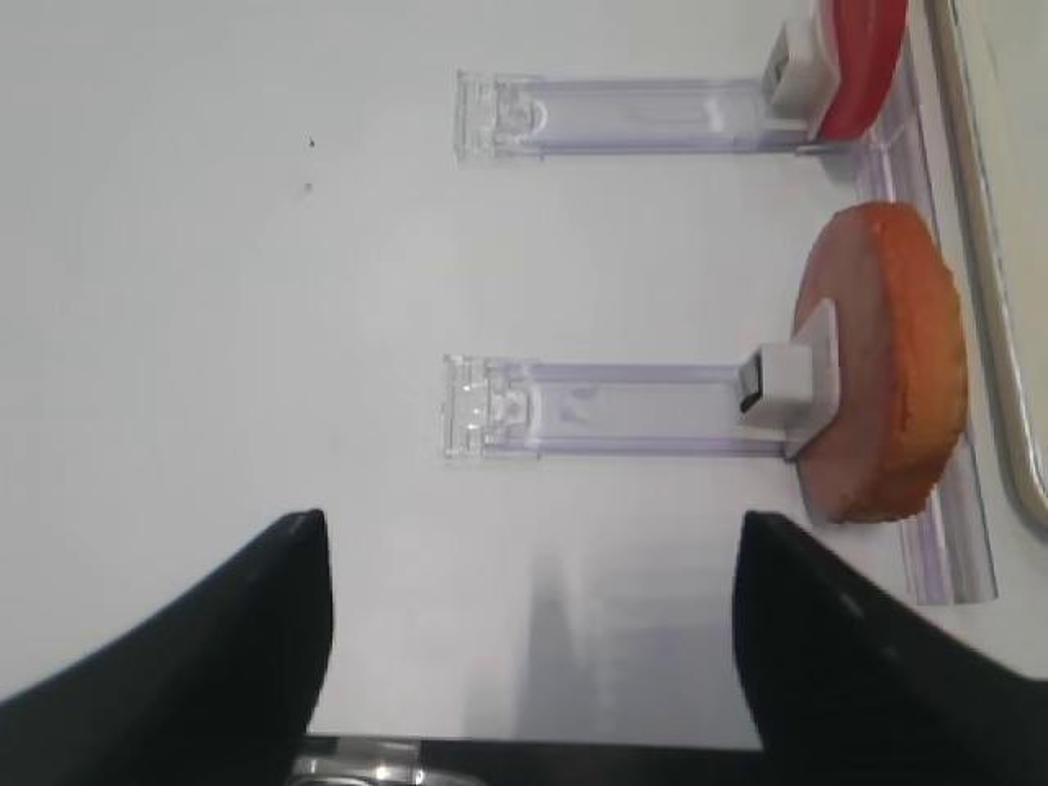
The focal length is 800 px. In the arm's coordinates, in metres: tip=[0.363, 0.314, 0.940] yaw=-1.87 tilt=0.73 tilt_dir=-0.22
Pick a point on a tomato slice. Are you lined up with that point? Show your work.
Tomato slice: at (860, 67)
Spot straight below the gripper: (560, 605)
Error right in the image ~ 0.107 m
Error up in the image ~ 0.170 m
Image right, in the arm's axes = (cos(yaw), sin(yaw)) = (cos(-1.87), sin(-1.87)) = (-0.295, -0.956)
Image up, in the arm's axes = (-sin(yaw), cos(yaw)) = (0.956, -0.295)
Move = error right * image right + error up * image up = 0.107 * (-0.295, -0.956) + 0.170 * (0.956, -0.295) = (0.131, -0.152) m
New position = tip + move = (0.363, 0.314) + (0.131, -0.152) = (0.494, 0.162) m
Length of the move = sqrt(0.131**2 + (-0.152)**2) = 0.201 m
Lined up (within 0.02 m)? 0.201 >= 0.02, so no
